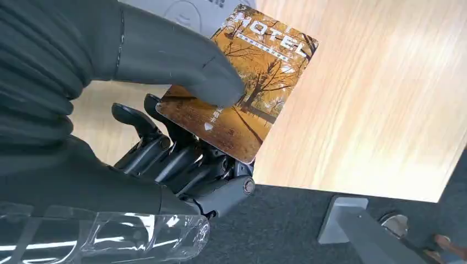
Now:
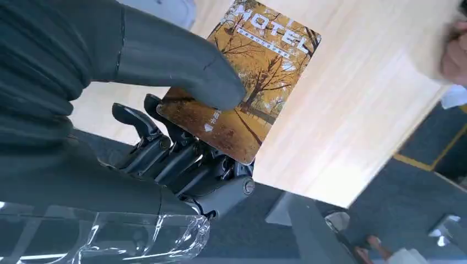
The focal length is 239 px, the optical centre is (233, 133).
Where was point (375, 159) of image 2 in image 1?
[456, 137]
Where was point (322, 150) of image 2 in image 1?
[400, 139]
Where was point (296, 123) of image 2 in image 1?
[367, 114]
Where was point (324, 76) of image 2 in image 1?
[387, 55]
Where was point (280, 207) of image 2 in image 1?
[330, 223]
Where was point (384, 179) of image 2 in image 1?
hidden
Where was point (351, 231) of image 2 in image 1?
[414, 234]
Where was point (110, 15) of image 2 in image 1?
on the gripper
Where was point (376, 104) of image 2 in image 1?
[446, 74]
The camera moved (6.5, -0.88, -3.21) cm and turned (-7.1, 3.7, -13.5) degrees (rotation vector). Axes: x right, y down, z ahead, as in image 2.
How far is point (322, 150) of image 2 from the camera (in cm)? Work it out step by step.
Same point in image 1: (400, 139)
Lens distortion: small
Corrected for the turn = (400, 139) rotated by (7.1, -3.7, 13.5) degrees = (375, 145)
Shift in x = 375 − 322 = 53 px
Pixels from centre = 375 − 233 = 142 px
Depth = (focal length × move right − pixels from centre × move ahead) ÷ shift = (239 × 6.5 − 142 × (-3.21)) ÷ 53 = (1553.5 − (-455.82)) ÷ 53 = 2009.32 ÷ 53 = 37.9 cm
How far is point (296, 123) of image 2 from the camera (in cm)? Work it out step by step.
Same point in image 1: (367, 114)
Lens distortion: small
Corrected for the turn = (367, 114) rotated by (7.1, -3.7, 13.5) degrees = (353, 115)
Shift in x = 353 − 296 = 57 px
Pixels from centre = 353 − 233 = 120 px
Depth = (focal length × move right − pixels from centre × move ahead) ÷ shift = (239 × 6.5 − 120 × (-3.21)) ÷ 57 = (1553.5 − (-385.2)) ÷ 57 = 1938.7 ÷ 57 = 34.0 cm
